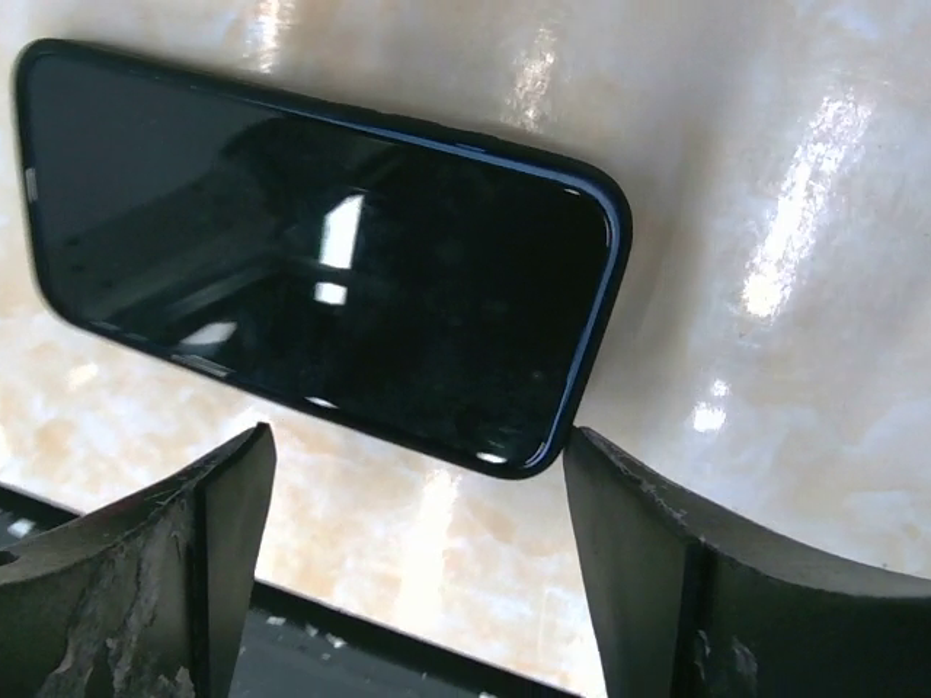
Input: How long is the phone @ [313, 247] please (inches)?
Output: 6.0 inches.
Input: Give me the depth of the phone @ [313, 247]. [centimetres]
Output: 14.8 centimetres.
